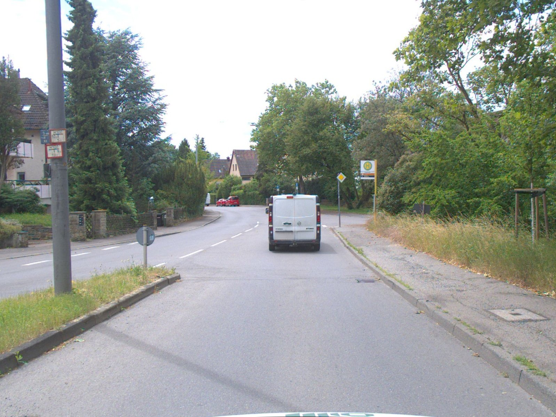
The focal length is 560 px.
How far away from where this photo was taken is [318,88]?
2777 inches

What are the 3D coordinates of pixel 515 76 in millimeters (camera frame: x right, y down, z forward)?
(4459, -2364, 10367)

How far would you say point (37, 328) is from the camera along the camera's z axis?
20.8ft

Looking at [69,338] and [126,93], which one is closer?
[69,338]

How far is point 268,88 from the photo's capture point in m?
74.5

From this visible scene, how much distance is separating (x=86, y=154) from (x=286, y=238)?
17966mm

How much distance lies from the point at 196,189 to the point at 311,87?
29.0 metres

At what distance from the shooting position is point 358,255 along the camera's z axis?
17.6 m

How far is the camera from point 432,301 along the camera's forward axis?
843 cm

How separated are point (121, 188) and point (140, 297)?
2485cm

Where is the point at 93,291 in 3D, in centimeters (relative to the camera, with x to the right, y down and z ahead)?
(-284, 122, 878)

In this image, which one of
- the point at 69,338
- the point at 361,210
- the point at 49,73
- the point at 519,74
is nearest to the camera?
the point at 69,338

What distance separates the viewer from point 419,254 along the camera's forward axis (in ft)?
51.8

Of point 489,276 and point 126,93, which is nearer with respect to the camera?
point 489,276

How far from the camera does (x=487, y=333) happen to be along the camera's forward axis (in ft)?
20.2

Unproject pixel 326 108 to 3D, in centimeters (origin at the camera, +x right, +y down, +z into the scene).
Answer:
(492, -968, 5666)

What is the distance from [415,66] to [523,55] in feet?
10.3

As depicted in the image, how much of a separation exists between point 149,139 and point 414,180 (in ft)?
83.8

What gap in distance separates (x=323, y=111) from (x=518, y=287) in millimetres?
48944

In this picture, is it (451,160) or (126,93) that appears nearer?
(451,160)

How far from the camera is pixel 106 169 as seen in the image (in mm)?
32966

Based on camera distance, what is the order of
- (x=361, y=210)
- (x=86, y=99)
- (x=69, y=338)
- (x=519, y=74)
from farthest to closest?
(x=361, y=210) > (x=86, y=99) > (x=519, y=74) > (x=69, y=338)

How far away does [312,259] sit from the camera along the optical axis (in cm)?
1670
